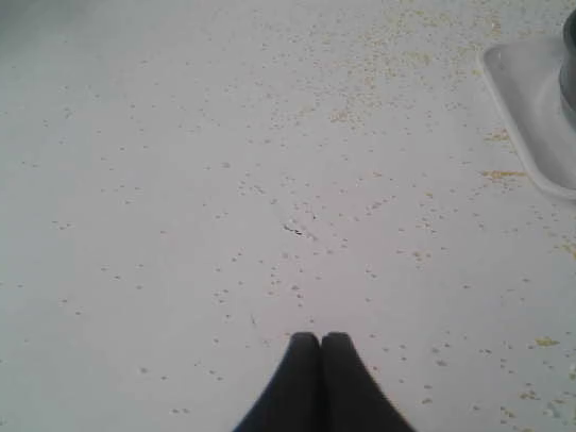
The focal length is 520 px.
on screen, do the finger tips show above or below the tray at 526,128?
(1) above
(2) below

2

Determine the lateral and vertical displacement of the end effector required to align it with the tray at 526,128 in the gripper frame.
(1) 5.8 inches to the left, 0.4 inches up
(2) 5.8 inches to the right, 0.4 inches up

2

